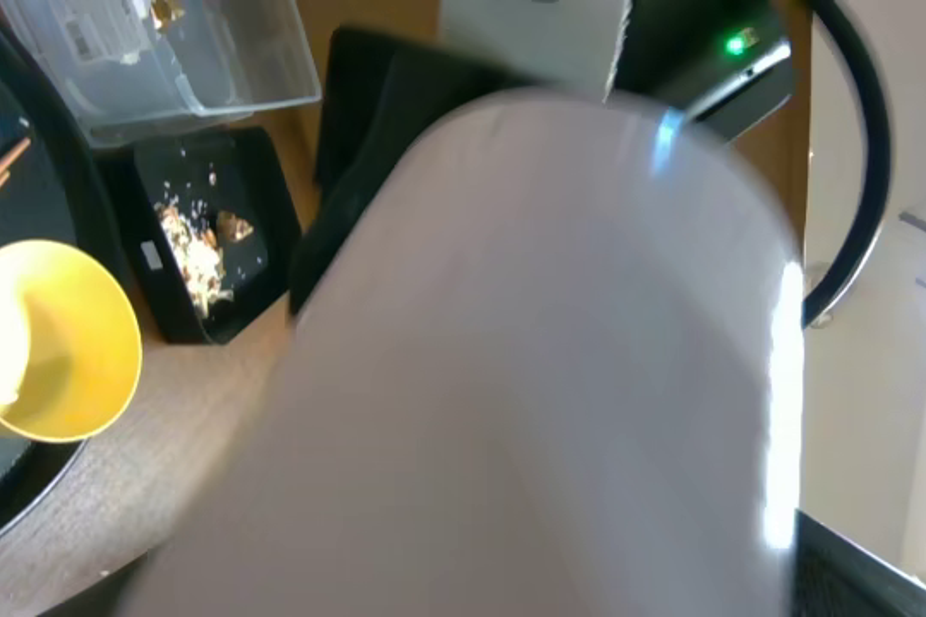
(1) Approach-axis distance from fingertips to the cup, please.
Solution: 0.25 metres
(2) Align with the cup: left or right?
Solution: left
